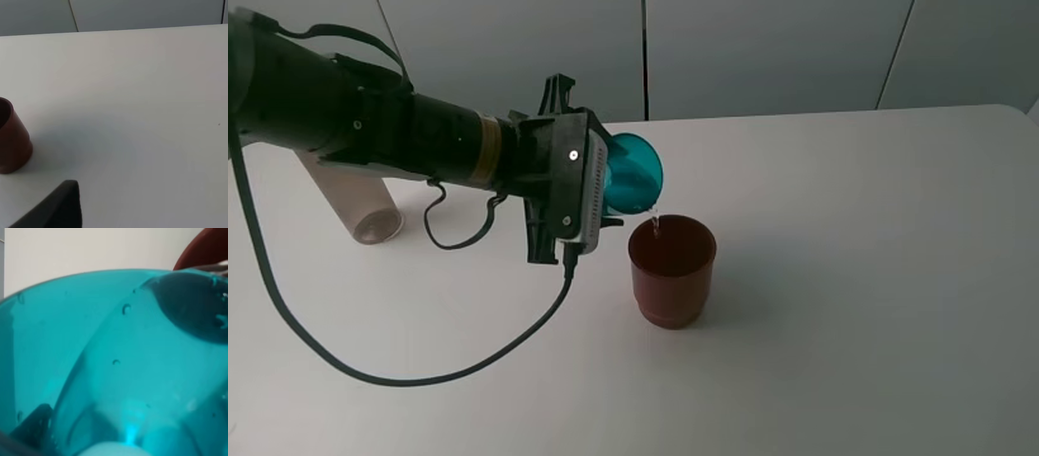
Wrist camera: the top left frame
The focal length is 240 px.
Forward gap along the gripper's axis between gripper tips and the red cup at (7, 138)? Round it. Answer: 21 centimetres forward.
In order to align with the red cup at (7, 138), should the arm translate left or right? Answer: The red cup at (7, 138)? left.
